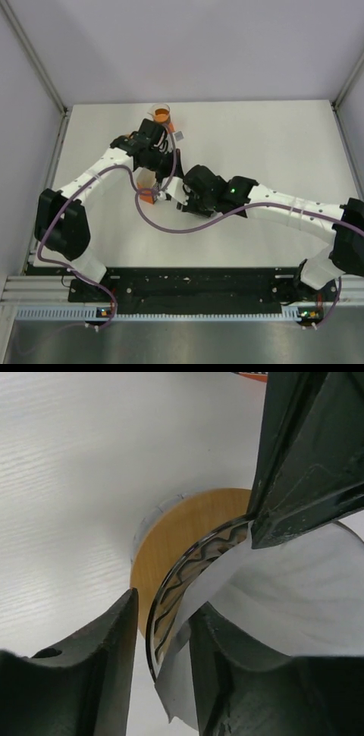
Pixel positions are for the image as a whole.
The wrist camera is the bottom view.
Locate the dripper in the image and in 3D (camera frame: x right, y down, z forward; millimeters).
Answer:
(170, 535), at (-7, -10, 163)

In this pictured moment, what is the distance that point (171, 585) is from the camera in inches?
4.98

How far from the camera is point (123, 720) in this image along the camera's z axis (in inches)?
4.05

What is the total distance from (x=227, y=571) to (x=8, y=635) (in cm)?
22.3

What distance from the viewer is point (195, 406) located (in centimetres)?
25.5

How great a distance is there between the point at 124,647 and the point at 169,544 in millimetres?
73

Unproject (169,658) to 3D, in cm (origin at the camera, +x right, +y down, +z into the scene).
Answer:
(-0.5, 4.4, 12.4)

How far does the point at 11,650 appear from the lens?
0.839ft

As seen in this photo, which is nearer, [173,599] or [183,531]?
[173,599]

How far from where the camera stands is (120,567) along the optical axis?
269 millimetres

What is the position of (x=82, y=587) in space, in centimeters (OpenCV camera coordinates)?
(-8.9, 3.0, 26.2)

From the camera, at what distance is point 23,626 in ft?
0.83

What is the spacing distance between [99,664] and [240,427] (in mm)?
259

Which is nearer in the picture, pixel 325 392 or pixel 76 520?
pixel 325 392

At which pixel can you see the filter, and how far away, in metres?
(306, 592), 0.145 metres

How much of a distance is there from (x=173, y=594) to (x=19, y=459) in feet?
0.58

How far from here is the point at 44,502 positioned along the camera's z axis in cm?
23.6

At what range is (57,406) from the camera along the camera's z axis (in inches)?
8.72

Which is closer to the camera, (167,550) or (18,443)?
(167,550)
